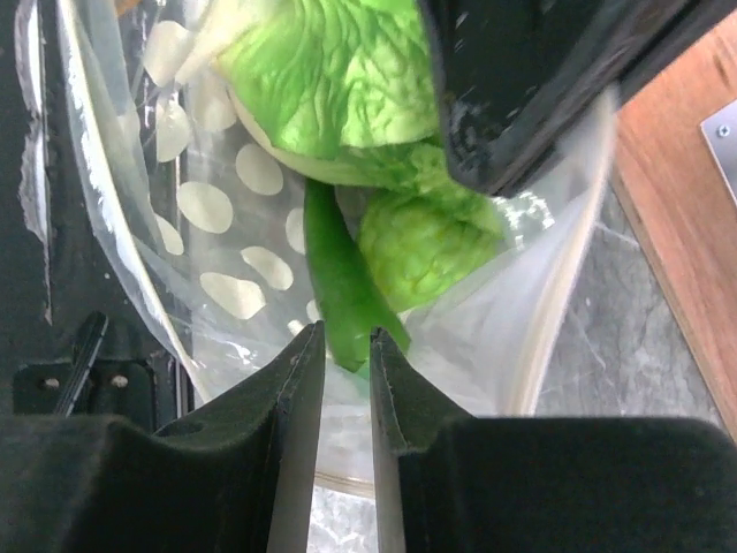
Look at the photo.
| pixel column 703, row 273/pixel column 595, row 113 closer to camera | Pixel column 595, row 113 |
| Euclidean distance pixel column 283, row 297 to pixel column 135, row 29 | 0.155 m |
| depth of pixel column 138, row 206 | 0.258 m |
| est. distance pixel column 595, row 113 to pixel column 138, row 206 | 0.241 m |
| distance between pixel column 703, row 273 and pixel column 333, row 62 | 0.289 m |
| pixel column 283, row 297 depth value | 0.273 m |
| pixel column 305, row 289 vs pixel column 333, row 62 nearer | Pixel column 333, row 62 |
